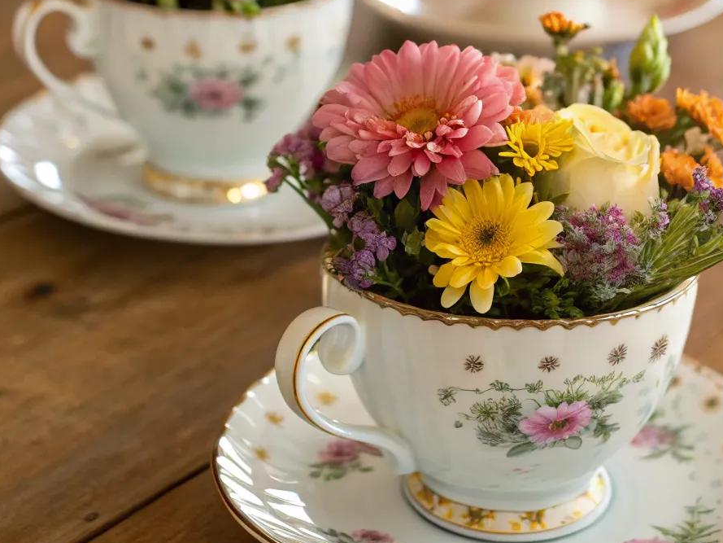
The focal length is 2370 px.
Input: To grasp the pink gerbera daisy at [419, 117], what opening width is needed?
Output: roughly 5.1 cm
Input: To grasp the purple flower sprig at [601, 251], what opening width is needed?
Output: roughly 2.5 cm
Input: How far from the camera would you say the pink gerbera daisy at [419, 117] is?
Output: roughly 59.2 cm
